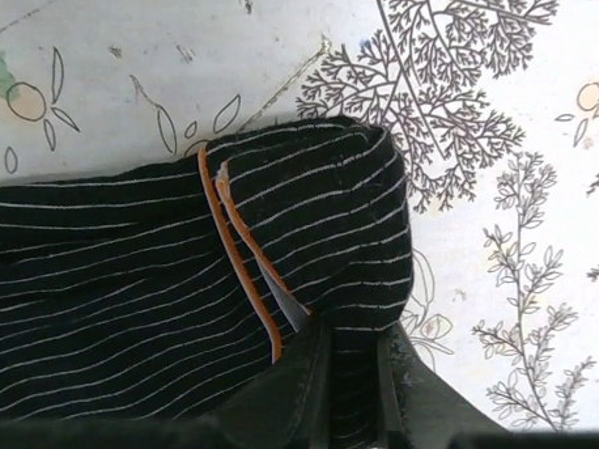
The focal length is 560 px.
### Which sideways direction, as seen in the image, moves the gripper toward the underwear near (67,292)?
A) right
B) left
B

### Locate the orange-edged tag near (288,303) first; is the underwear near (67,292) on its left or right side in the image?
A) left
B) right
A

